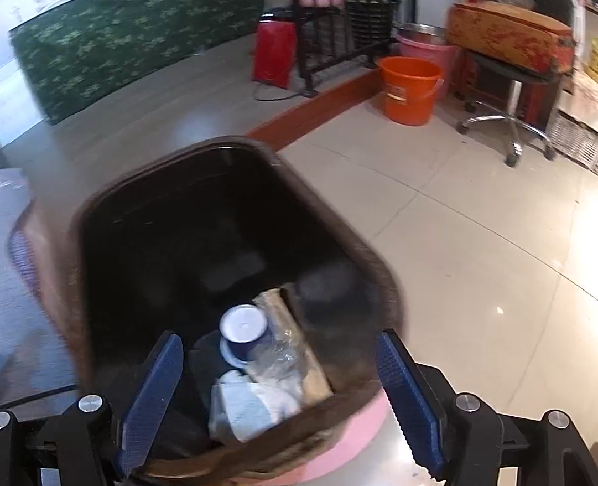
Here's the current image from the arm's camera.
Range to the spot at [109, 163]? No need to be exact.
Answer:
47 inches
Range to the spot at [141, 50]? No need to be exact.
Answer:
70 inches
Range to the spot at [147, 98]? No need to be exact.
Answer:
64 inches
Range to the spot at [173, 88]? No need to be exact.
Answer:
65 inches
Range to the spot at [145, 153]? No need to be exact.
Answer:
48 inches
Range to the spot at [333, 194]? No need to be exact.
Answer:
45 inches
